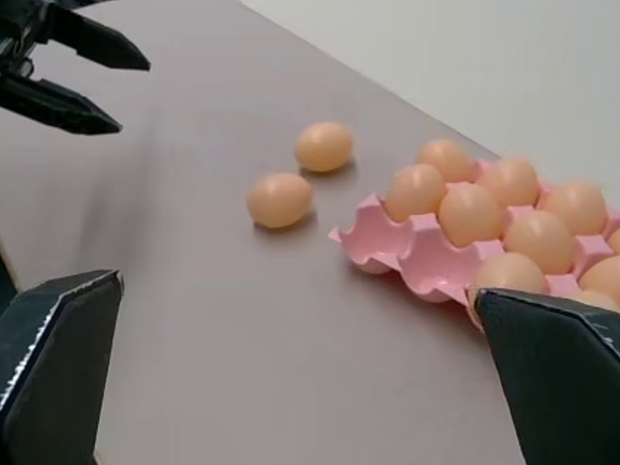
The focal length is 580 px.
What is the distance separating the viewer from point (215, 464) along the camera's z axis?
11.20 inches

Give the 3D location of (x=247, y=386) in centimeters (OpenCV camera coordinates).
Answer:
(-3.5, 8.6, 32.0)

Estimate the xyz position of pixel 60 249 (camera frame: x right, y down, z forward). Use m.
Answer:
(-0.176, 0.012, 0.396)

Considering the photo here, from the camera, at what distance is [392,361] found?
0.337 meters

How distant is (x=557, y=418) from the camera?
0.267 ft

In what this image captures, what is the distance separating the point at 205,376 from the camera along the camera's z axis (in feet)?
1.062

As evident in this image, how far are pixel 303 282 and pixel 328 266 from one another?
2.3cm

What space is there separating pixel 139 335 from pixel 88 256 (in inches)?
3.26

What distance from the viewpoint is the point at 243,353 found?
0.337 m

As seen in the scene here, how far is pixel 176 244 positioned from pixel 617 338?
0.357m

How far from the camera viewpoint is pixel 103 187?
1.480 ft

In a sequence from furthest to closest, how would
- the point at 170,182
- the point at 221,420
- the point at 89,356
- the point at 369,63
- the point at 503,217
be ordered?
the point at 369,63 → the point at 170,182 → the point at 503,217 → the point at 221,420 → the point at 89,356

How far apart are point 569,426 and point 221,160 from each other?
16.90 inches

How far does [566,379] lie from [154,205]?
0.392 meters

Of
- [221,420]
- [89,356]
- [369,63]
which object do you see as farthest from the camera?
[369,63]

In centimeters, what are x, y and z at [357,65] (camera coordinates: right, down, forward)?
(4.8, -17.5, 62.3)

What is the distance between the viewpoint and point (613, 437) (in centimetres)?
7.0

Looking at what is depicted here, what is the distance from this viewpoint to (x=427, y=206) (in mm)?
393

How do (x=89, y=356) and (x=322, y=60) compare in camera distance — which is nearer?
(x=89, y=356)

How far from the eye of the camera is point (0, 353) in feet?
0.201

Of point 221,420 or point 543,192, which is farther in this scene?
point 543,192

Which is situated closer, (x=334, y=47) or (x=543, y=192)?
(x=543, y=192)

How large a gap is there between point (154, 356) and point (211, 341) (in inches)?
1.36
